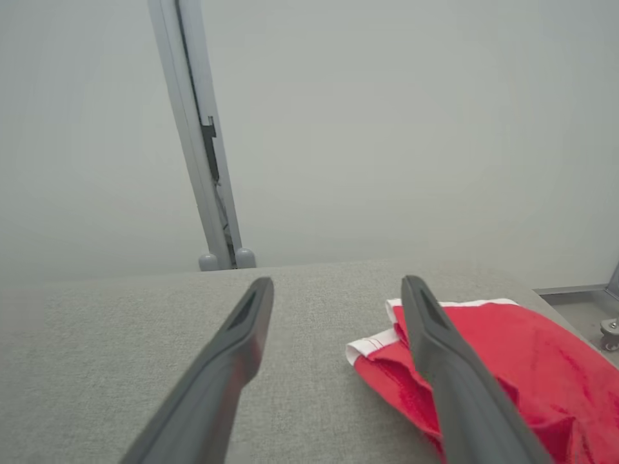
Query: Measure the red garment at <538, 368> to the grey table at <114, 361>, straight line. Answer in millimeters.
Result: 293 mm
Query: delta depth point <515, 124> vs the grey table at <114, 361>? Answer in millimeters.
Result: 347 mm
Query: Find the depth of the red garment at <538, 368>. Answer in millimeters.
Result: 168 mm
Query: From where this photo was taken, how far away is point <305, 223>? Answer in millimeters.
Result: 671 mm
